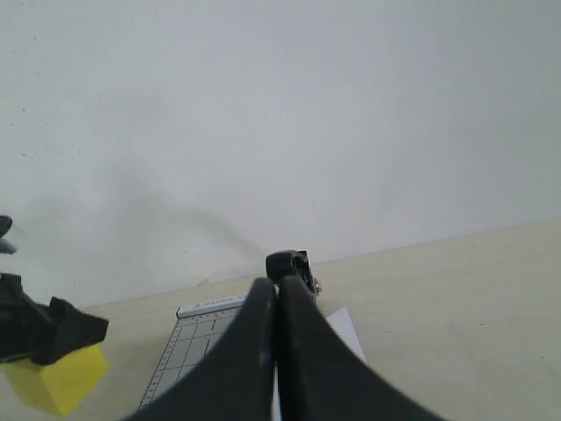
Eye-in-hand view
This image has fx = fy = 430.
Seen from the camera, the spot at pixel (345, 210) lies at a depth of 68.3 cm.
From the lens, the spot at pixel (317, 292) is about 60.3 cm away.
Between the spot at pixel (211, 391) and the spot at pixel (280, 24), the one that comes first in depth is the spot at pixel (211, 391).
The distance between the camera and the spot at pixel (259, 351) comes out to 8.0 cm.
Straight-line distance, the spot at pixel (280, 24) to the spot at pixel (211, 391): 60.2 cm.
